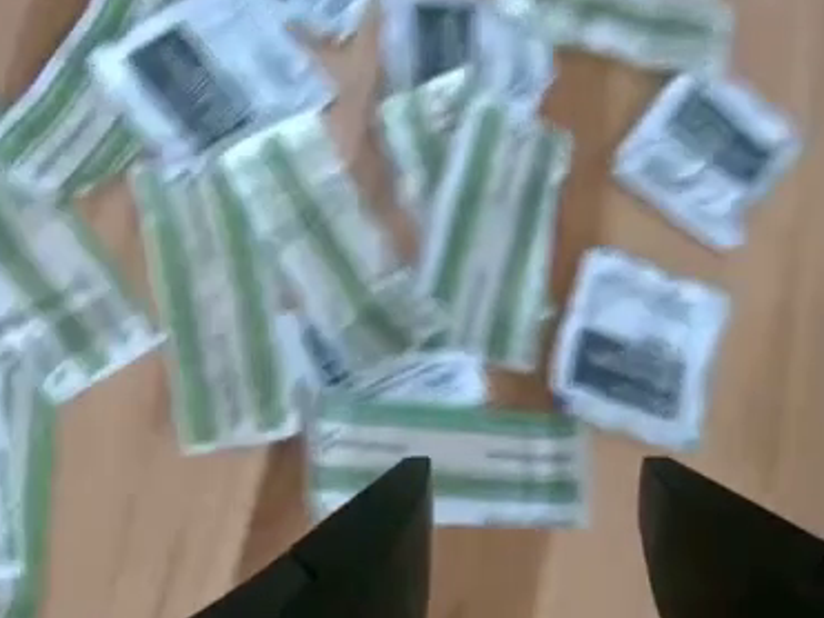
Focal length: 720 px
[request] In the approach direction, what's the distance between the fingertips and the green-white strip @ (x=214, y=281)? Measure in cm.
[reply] 10.8 cm from the fingertips.
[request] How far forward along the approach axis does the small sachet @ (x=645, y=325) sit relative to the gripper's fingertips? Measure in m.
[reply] Estimated 0.127 m.
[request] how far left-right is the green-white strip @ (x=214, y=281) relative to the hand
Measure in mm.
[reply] I'd say 87 mm to the left.
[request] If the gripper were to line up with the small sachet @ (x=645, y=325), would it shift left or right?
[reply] My answer: right.
